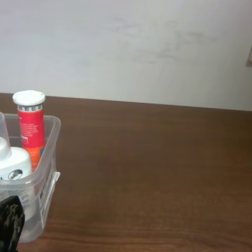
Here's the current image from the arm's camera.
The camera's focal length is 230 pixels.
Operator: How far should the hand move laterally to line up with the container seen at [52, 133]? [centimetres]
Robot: Maybe 9.8 cm to the left.
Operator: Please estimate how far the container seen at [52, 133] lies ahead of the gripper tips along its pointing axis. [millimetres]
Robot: Close to 176 mm.
